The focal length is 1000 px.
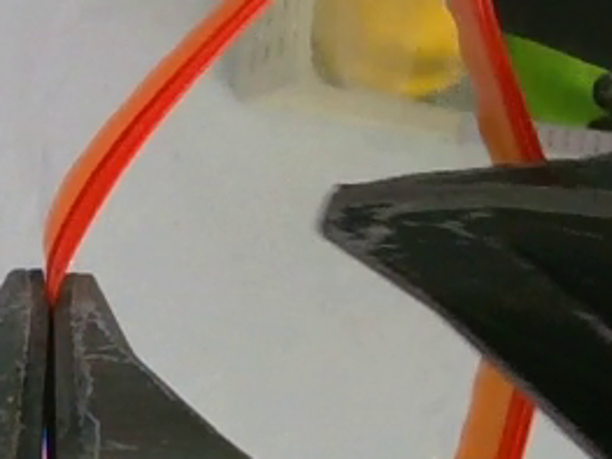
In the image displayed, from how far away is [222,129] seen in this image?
1.388 ft

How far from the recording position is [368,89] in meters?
0.402

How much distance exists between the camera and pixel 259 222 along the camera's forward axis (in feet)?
1.409

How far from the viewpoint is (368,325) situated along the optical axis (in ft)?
1.477

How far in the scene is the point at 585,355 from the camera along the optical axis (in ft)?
0.630

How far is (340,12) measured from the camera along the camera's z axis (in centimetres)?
40.0

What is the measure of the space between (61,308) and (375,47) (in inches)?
11.40

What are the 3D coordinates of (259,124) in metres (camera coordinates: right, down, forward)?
(-0.021, -0.045, 0.430)

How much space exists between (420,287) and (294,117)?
243mm

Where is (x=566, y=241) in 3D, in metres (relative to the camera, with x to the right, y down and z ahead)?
(0.041, 0.001, 0.181)

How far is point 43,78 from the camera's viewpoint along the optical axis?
0.390 meters

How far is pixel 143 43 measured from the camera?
16.08 inches

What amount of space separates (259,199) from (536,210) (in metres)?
0.257

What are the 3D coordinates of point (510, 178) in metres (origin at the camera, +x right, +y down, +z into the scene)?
(0.034, -0.009, 0.185)

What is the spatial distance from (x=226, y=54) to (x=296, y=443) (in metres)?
0.166

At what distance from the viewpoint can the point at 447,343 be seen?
46.6 centimetres
